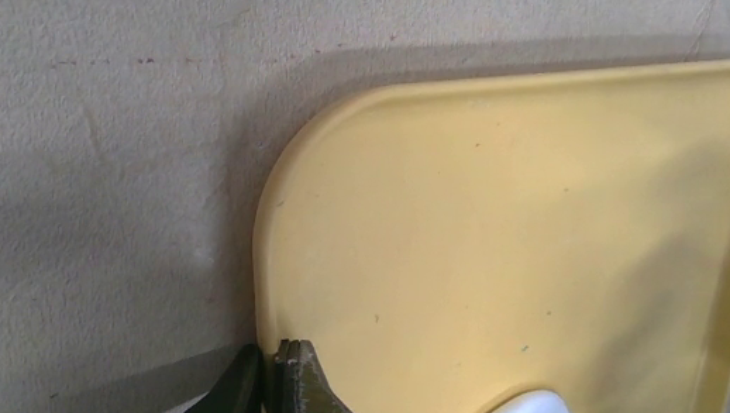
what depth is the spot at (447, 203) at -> about 170 millimeters
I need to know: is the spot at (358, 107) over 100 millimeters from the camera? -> yes
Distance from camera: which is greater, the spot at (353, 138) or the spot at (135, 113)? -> the spot at (353, 138)
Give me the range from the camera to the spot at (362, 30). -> about 144 millimeters
